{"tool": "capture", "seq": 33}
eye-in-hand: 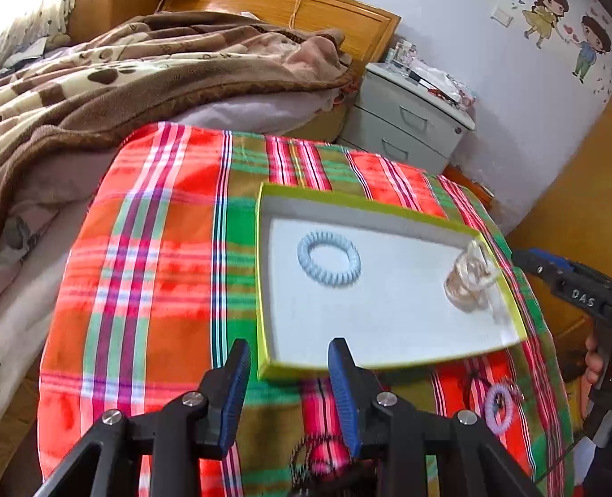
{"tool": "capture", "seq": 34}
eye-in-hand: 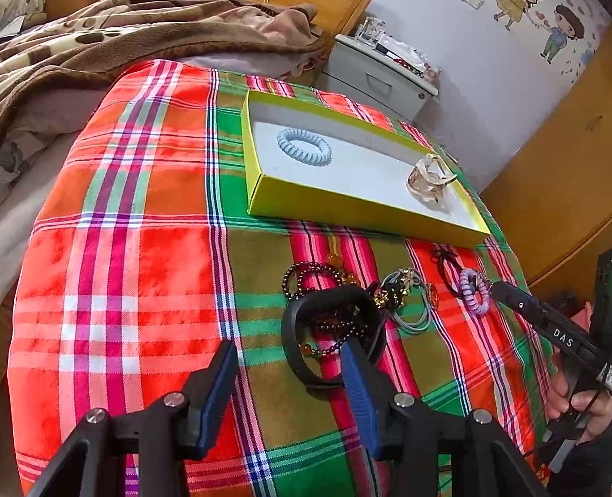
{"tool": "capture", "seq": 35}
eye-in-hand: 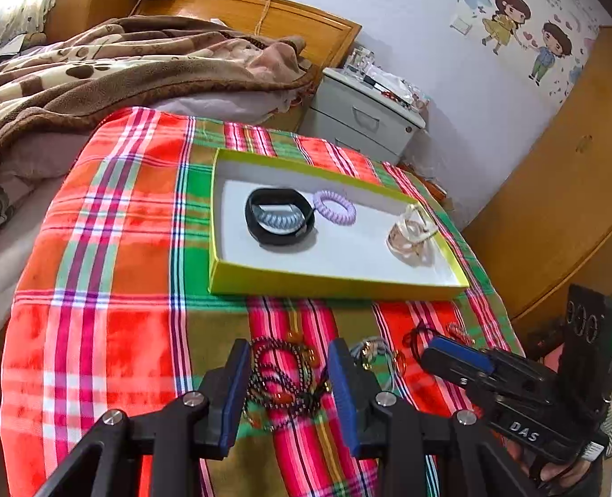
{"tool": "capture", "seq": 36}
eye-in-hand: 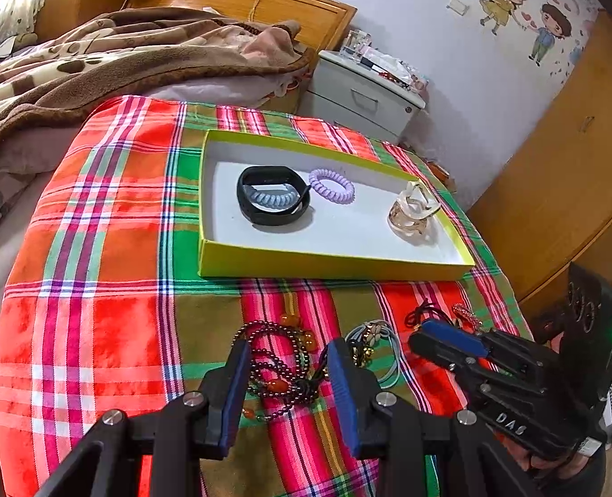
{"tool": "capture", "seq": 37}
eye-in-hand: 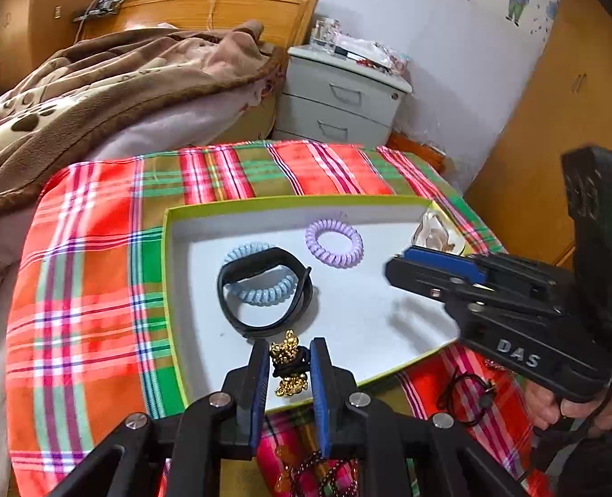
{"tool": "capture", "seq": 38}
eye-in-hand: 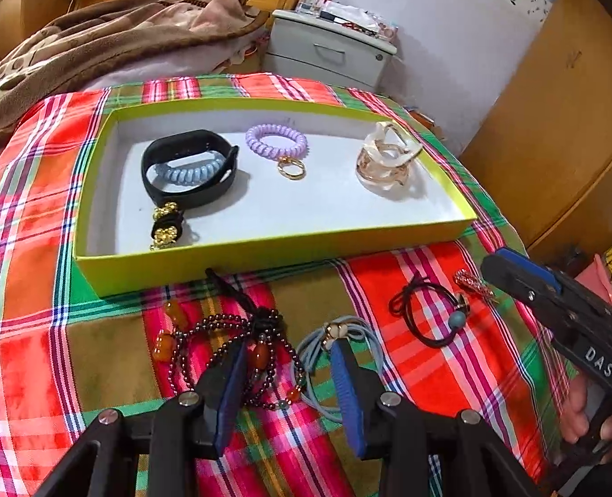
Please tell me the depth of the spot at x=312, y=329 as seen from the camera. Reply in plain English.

0.137 metres from the camera.

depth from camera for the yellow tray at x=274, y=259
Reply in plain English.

Somewhere near 0.142 metres.

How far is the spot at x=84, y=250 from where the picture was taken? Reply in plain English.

Close to 0.098 metres.

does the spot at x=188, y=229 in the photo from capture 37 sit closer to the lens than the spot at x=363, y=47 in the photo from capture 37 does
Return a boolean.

True

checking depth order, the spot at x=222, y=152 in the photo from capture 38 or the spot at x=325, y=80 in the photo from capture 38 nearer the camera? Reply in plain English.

Should be the spot at x=222, y=152 in the photo from capture 38.

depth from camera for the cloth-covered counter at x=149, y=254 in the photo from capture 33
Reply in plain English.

I'd estimate 0.180 metres.

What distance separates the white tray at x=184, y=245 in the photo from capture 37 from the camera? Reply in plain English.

It's about 0.202 metres away.

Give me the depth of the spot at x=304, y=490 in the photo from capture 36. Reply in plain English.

The camera is 0.106 metres from the spot at x=304, y=490 in the photo from capture 36.

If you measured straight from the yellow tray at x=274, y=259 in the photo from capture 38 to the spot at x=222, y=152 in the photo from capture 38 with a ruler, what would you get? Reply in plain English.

Around 0.091 metres.

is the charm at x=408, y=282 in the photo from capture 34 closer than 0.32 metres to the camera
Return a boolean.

True

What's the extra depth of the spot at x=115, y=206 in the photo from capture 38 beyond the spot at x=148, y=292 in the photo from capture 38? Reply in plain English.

Roughly 0.024 metres.

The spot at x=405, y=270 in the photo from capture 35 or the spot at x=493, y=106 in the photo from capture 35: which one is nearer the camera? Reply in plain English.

That would be the spot at x=405, y=270 in the photo from capture 35.

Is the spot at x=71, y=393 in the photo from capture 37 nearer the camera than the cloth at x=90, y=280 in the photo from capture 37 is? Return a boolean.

True

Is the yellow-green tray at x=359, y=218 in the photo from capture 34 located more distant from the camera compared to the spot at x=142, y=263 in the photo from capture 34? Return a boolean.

True

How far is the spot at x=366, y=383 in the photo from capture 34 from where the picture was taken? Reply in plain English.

Roughly 0.083 metres.

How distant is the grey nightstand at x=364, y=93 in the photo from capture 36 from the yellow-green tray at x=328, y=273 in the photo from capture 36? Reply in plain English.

0.868 metres or so.

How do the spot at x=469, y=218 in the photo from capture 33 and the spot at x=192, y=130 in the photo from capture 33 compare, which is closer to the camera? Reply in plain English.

The closer one is the spot at x=192, y=130 in the photo from capture 33.

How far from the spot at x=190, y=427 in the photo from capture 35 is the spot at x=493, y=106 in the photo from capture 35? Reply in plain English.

I get 1.622 metres.

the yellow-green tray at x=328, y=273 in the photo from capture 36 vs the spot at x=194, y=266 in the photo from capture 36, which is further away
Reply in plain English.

I'd go with the yellow-green tray at x=328, y=273 in the photo from capture 36.

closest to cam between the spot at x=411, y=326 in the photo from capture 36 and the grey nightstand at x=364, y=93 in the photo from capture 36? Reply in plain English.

The spot at x=411, y=326 in the photo from capture 36 is closer.

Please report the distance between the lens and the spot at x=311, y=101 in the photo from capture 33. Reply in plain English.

About 0.633 metres.

